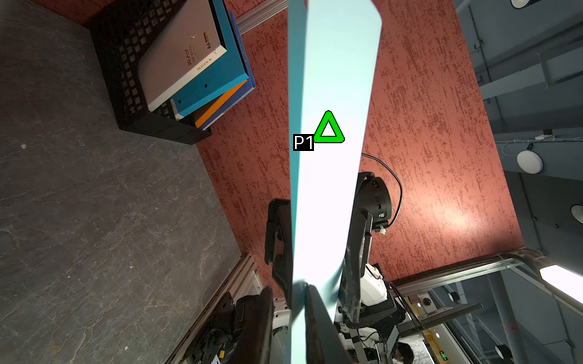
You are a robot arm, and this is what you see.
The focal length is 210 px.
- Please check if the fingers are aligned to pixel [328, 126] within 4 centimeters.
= Nope
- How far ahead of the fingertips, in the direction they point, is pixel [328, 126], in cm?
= 0.7
